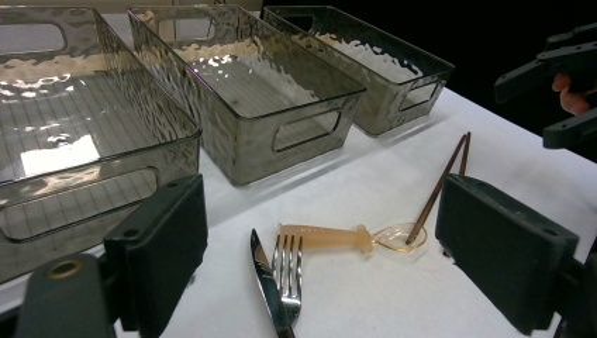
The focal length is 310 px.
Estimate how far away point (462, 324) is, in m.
0.224
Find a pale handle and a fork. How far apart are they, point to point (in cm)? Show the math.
Pale handle: pixel (320, 237), depth ~ 25.5 cm
Fork: pixel (286, 262), depth ~ 23.4 cm
Gap in the image plane ~ 3.1 cm
Depth gap = 25.5 - 23.4 = 2.1 cm
Distance = sqrt(gap in the image plane**2 + depth gap**2) = sqrt(3.1**2 + 2.1**2) = 3.7 cm
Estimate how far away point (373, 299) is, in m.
0.226
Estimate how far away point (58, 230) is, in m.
0.183
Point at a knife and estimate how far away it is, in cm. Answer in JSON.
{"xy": [282, 326], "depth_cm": 19.2}
